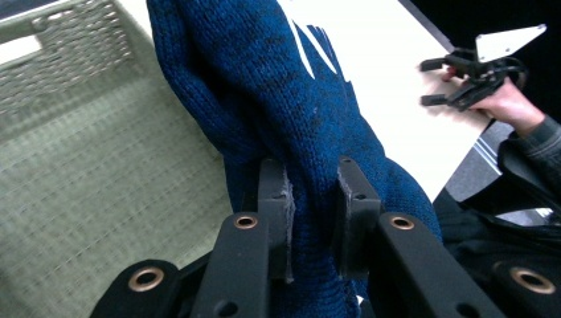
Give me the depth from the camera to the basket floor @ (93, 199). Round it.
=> 0.34 metres
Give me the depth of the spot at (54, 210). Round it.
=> 0.32 metres
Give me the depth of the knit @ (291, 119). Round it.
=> 0.09 metres
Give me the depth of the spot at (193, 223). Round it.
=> 0.36 metres
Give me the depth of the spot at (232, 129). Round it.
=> 0.10 metres
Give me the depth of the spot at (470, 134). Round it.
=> 0.56 metres
